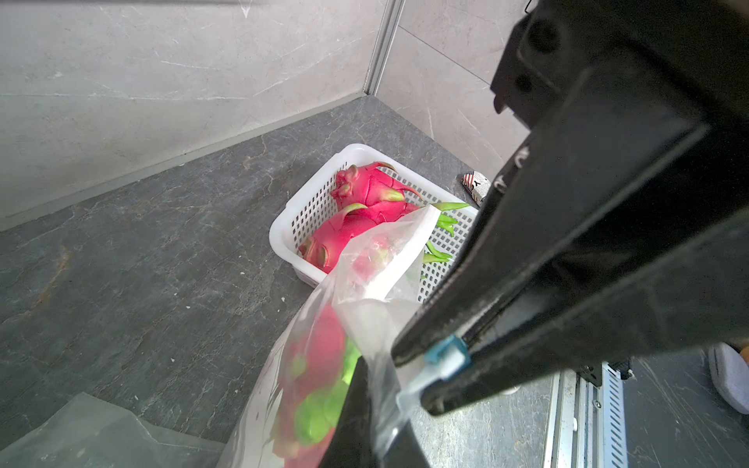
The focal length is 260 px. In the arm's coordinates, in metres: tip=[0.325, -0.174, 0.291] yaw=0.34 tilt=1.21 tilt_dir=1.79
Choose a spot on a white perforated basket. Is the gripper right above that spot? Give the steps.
White perforated basket: at (310, 207)
Going straight down, the gripper lands at: (373, 371)
Offset right in the picture ≈ -0.038 m
Offset up in the picture ≈ 0.237 m
Picture right, in the arm's axes = (cos(yaw), sin(yaw)) = (cos(0.34), sin(0.34)) = (0.943, 0.333)
Picture up, in the arm's axes = (-sin(yaw), cos(yaw)) = (-0.333, 0.943)
Move = offset right · picture right + offset up · picture up = -0.038 · (0.943, 0.333) + 0.237 · (-0.333, 0.943) = (-0.115, 0.211) m
Goal = tip + move = (0.325, -0.174) + (-0.115, 0.211) = (0.210, 0.037) m
Distance to move = √((-0.115)² + 0.211²) = 0.240 m
Lined up (within 0.02 m)? 0.240 ≥ 0.02, so no
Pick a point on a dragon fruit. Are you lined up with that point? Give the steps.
Dragon fruit: at (365, 186)
Going straight down, the gripper lands at: (373, 371)
Offset right in the picture ≈ 0.035 m, ignoring height (the point only appears left of the landing spot because of the viewpoint)
Offset up in the picture ≈ 0.275 m
Picture right, in the arm's axes = (cos(yaw), sin(yaw)) = (cos(0.34), sin(0.34)) = (0.943, 0.333)
Picture up, in the arm's axes = (-sin(yaw), cos(yaw)) = (-0.333, 0.943)
Move = offset right · picture right + offset up · picture up = 0.035 · (0.943, 0.333) + 0.275 · (-0.333, 0.943) = (-0.059, 0.271) m
Goal = tip + move = (0.325, -0.174) + (-0.059, 0.271) = (0.266, 0.097) m
Distance to move = √((-0.059)² + 0.271²) = 0.277 m
Lined up (within 0.02 m)? 0.277 ≥ 0.02, so no
